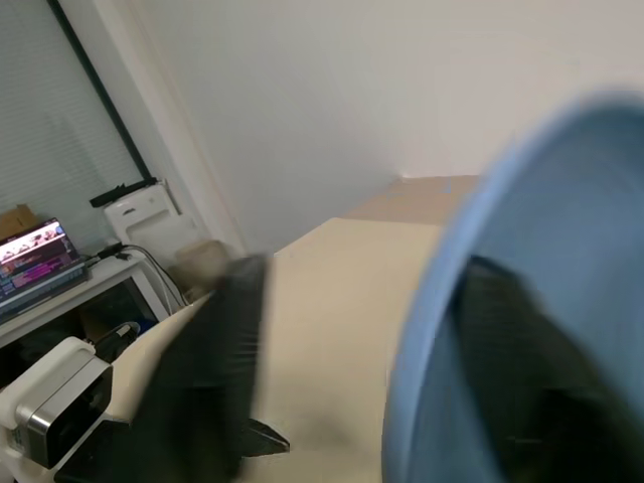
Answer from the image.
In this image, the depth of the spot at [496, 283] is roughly 7cm.
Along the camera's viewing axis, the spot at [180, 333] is 7cm out.
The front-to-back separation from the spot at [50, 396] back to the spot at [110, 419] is 4cm.
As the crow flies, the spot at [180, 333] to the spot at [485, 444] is 6cm.
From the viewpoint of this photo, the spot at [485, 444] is 7cm away.
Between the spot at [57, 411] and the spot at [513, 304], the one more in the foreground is the spot at [513, 304].
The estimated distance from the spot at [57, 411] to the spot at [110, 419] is 4cm.
